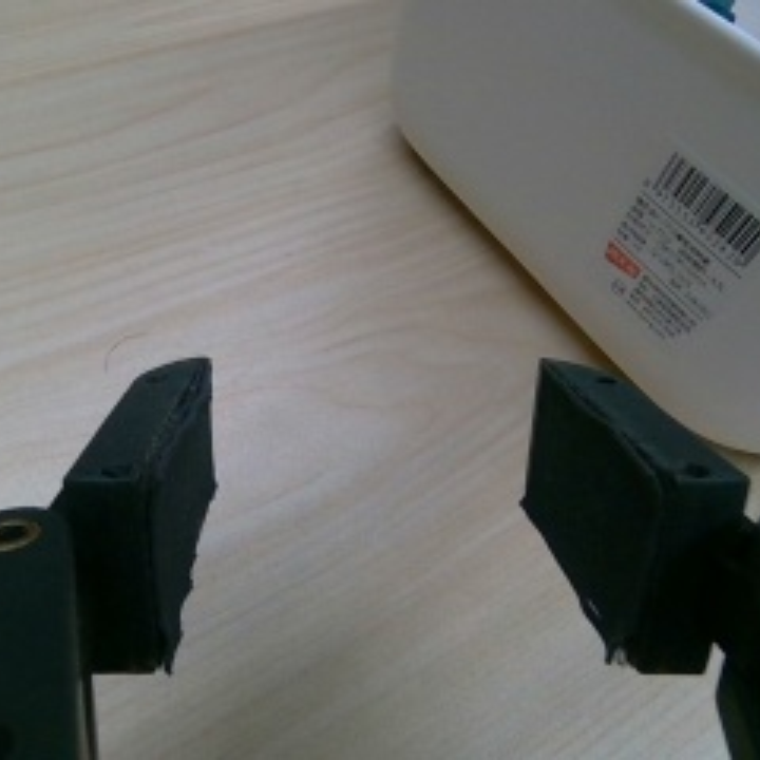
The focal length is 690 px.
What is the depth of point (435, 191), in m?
0.216
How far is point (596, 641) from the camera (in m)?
0.143
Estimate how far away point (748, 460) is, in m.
0.170
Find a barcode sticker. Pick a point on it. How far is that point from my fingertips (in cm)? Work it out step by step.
Where the fingertips would meet: pixel (375, 426), depth: about 11.4 cm
Barcode sticker: pixel (691, 239), depth: about 13.6 cm
Ahead = object depth - fingertip depth = 13.6 - 11.4 = 2.2 cm
Right of the fingertips: about 6.5 cm
Down from the fingertips: about -3.6 cm
Straight-line distance = sqrt(ahead^2 + right^2 + down^2) = sqrt(2.2^2 + 6.5^2 + (-3.6)^2) = 7.7 cm
